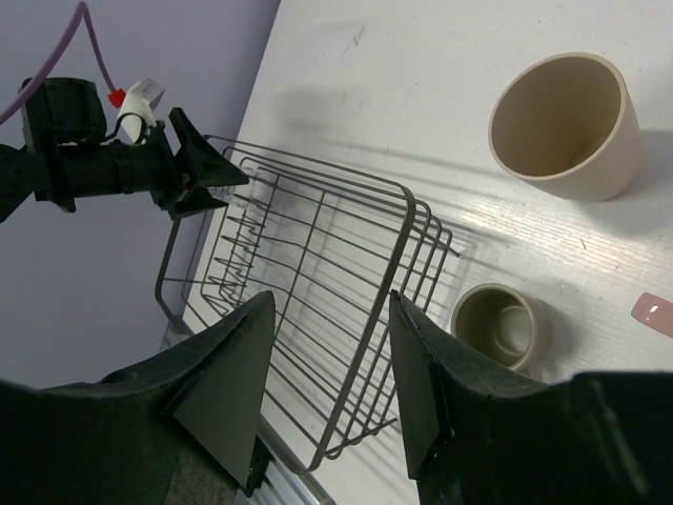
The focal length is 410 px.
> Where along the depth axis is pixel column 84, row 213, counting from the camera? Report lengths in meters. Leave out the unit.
0.664
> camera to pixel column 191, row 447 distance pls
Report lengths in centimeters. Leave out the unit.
7.3
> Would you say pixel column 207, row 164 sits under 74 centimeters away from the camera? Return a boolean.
true
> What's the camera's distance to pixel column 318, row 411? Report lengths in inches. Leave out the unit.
17.9
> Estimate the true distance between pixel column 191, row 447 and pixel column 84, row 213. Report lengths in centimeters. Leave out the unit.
71.7
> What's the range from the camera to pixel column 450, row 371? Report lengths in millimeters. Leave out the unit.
77
